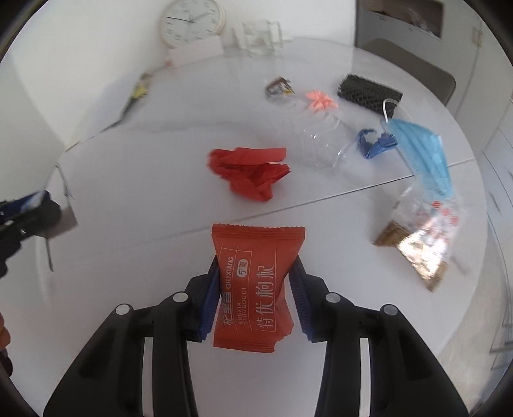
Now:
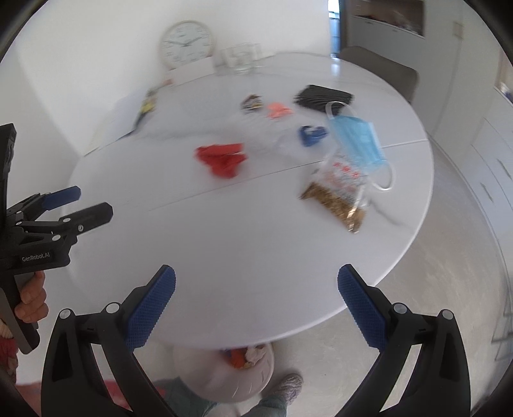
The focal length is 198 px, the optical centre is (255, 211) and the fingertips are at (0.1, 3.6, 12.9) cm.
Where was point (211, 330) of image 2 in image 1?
out of view
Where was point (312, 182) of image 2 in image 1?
[392, 223]
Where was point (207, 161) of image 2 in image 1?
[228, 172]
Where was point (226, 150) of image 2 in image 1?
[262, 157]
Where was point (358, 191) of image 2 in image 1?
[451, 240]
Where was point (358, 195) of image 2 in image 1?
[450, 246]
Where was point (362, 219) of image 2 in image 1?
[442, 273]
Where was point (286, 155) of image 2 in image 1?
[344, 170]
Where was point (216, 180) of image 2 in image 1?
[242, 204]
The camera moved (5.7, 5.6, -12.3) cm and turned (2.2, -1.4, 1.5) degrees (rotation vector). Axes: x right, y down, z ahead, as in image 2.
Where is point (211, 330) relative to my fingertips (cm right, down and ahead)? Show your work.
In image 1: out of view, so can't triangulate
Depth: about 21.5 cm
Right of the camera: about -5.6 cm
Down from the camera: about 15.2 cm
Offset = (right, down, depth) - fingertips = (-5.6, 15.2, 21.5) - (0.1, 3.6, 12.9) = (-5.7, 11.6, 8.6) cm
Is that point where the fingertips would close? no
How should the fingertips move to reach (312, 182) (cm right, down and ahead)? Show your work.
In image 1: (392, 223)
Lens distortion: too large to triangulate
Depth: about 27.9 cm
Right of the camera: about 8.2 cm
Down from the camera: about -4.2 cm
Offset = (right, down, depth) - fingertips = (8.2, -4.2, 27.9) - (0.1, 3.6, 12.9) = (8.1, -7.8, 15.0) cm
Is that point where the fingertips would close? no
